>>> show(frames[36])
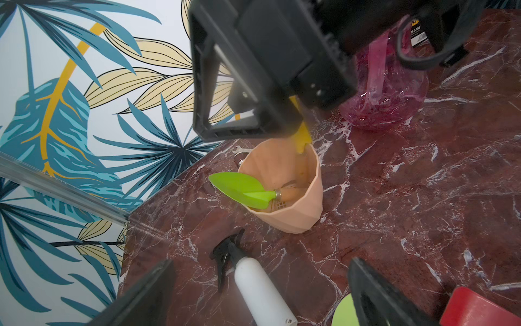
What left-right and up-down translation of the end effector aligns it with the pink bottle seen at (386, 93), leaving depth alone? 23 centimetres right; 4 centimetres up
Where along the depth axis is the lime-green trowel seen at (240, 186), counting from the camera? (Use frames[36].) 29 centimetres
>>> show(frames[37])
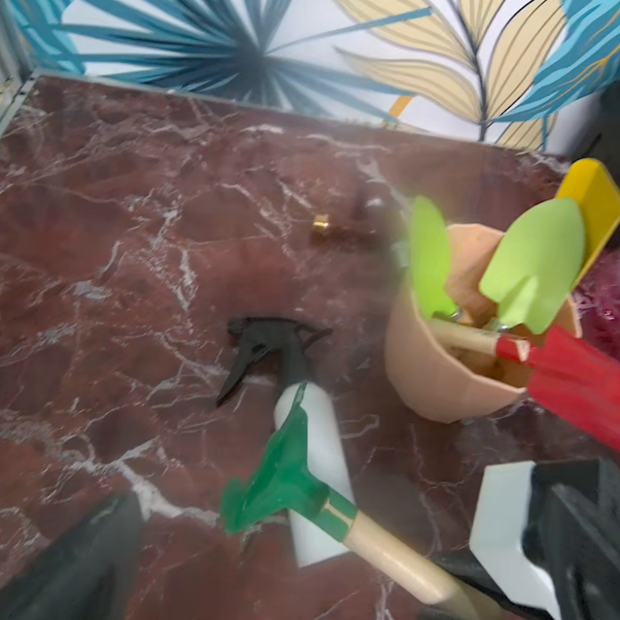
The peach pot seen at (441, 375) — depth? 30 centimetres
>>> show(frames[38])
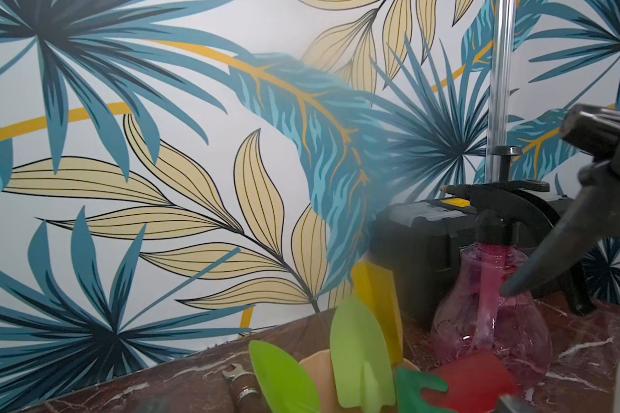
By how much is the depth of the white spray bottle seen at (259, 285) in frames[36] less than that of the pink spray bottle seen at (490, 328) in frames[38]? 16 centimetres
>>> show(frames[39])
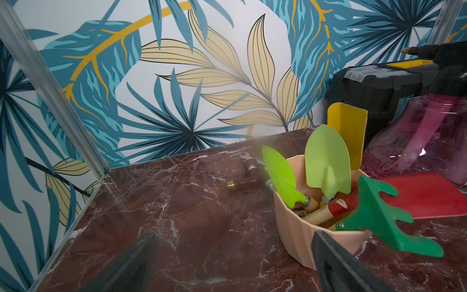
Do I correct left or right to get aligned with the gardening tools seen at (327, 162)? right
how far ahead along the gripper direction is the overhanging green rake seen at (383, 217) 5 centimetres
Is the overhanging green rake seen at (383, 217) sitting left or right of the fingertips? right
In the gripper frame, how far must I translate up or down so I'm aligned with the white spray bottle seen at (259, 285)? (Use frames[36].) 19 centimetres down
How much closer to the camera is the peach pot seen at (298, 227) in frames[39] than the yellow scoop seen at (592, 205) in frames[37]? 10 centimetres
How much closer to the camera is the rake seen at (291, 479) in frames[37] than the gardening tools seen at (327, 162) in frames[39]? 4 centimetres
